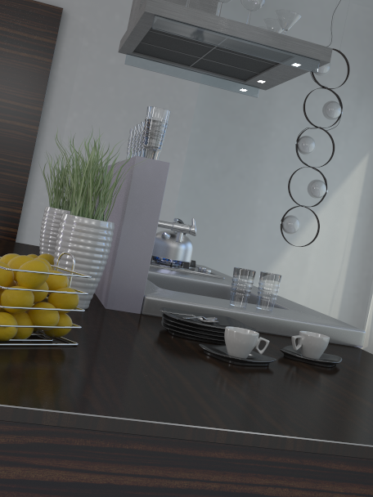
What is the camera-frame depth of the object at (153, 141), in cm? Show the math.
Edge pixels: (156, 119), (150, 159)
Physical span across the line of sight ≈ 11.9 cm
Apparent span = √((156 - 150)² + (159 - 119)²) = 40 px
Focal length ≈ 730 px
Distance = focal length · physical span / apparent span = 730 · 11.9 / 40 = 217.2 cm
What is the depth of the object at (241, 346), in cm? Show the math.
Edge pixels: (201, 348), (274, 359)
Physical span across the line of sight ≈ 16.9 cm
Apparent span = √((274 - 201)² + (359 - 348)²) = 74 px
Distance = focal length · physical span / apparent span = 730 · 16.9 / 74 = 166.7 cm
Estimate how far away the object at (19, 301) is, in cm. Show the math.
Edge pixels: (0, 299), (34, 299)
Physical span across the line of sight ≈ 6.4 cm
Apparent span = 34 - 0 = 34 px
Distance = focal length · physical span / apparent span = 730 · 6.4 / 34 = 137.4 cm
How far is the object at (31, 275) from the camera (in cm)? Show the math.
Edge pixels: (16, 272), (50, 272)
Physical span across the line of sight ≈ 6.4 cm
Apparent span = 50 - 16 = 34 px
Distance = focal length · physical span / apparent span = 730 · 6.4 / 34 = 137.4 cm
